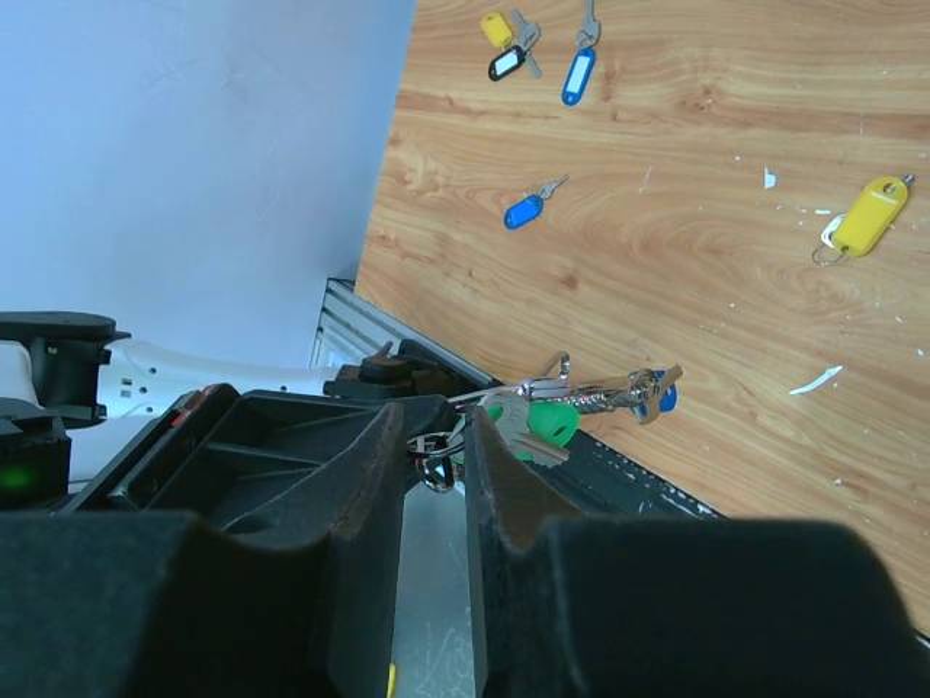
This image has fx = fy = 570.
If the blue-tagged key at pixel [525, 211] were shoved sideways into the yellow tag at pixel [882, 197], which side of the blue-tagged key at pixel [525, 211] would take the hit, left or right, as the camera sees it?
a) left
b) right
b) right
Which sideways nudge to the yellow tag at pixel [882, 197] is the risky one with the blue-tagged key at pixel [525, 211] nearby, left or right from the camera's view?
a) left
b) right
a) left
